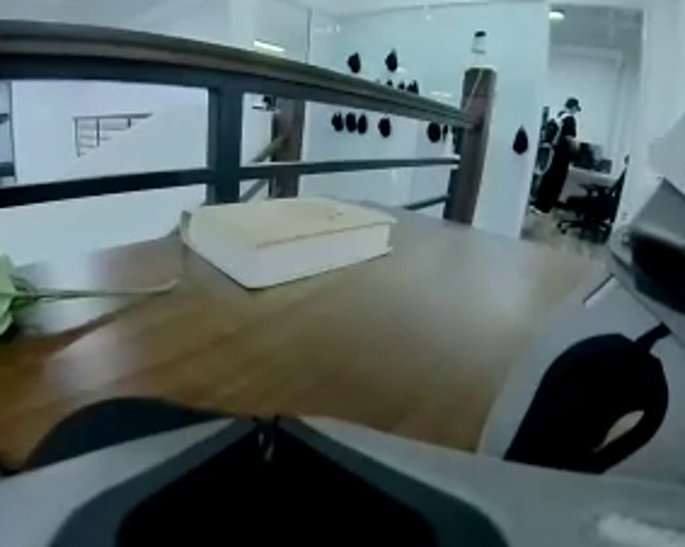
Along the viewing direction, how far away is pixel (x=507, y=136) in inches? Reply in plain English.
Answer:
I'd say 138.3 inches.
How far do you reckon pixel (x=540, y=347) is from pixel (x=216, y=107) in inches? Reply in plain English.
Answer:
Approximately 25.0 inches.
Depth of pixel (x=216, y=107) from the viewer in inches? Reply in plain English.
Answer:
Roughly 23.3 inches.
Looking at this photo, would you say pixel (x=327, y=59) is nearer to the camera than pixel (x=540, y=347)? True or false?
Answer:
false
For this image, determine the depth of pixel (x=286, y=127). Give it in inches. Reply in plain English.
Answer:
102.9 inches.
